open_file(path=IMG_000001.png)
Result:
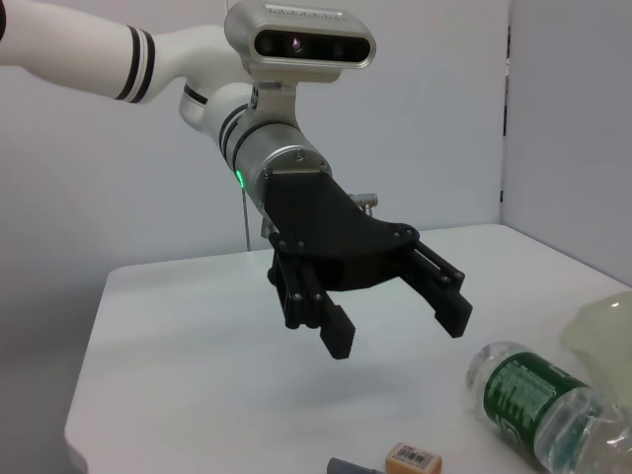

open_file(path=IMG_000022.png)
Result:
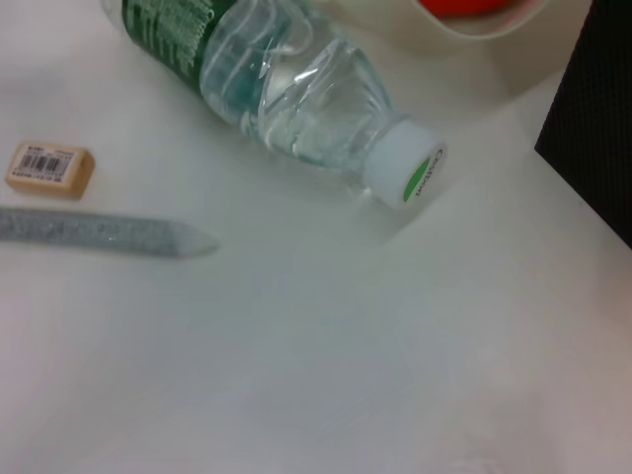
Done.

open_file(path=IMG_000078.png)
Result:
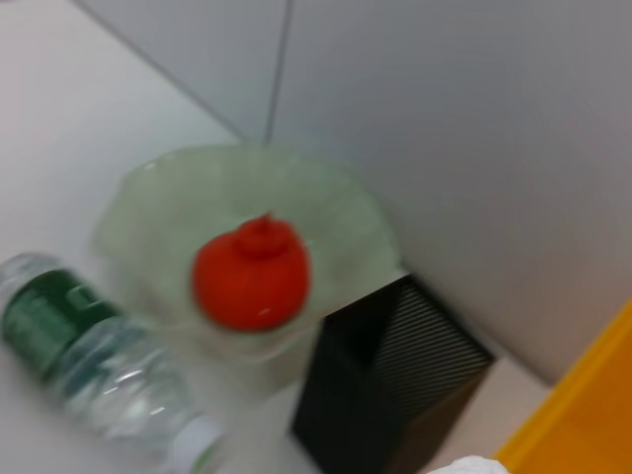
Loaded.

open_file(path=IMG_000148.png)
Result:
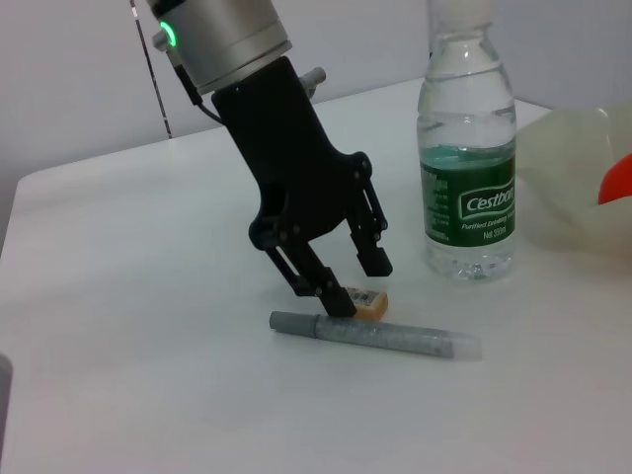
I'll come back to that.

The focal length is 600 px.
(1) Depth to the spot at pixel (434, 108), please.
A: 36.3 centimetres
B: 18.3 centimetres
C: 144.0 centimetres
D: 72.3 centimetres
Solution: A
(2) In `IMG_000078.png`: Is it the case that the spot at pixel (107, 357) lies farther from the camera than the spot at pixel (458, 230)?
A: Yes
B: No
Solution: B
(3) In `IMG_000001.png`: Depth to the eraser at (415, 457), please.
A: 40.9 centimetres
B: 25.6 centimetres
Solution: A
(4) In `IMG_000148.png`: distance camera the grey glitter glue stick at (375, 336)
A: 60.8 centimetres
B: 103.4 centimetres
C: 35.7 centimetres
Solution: C
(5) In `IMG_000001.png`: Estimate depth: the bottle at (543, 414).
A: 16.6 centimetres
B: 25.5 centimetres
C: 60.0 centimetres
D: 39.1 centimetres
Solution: D
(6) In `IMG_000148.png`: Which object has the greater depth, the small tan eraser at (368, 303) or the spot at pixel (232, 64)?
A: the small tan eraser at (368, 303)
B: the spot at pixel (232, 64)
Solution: A
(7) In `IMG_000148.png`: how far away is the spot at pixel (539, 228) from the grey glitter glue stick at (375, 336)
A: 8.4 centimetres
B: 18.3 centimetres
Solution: B
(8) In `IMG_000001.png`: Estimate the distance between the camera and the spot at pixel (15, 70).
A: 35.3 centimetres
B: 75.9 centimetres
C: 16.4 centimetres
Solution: B
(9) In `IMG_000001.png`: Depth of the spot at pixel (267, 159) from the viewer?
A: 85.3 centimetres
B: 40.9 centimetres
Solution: B
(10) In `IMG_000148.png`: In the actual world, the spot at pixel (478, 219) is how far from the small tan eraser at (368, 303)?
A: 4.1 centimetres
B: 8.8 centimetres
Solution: B
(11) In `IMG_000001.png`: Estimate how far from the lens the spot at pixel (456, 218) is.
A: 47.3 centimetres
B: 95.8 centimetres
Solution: B
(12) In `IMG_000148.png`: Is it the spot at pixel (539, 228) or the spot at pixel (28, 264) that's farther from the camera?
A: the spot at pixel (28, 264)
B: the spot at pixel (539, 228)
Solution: A
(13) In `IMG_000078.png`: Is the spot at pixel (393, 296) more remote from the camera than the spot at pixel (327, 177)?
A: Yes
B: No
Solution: B
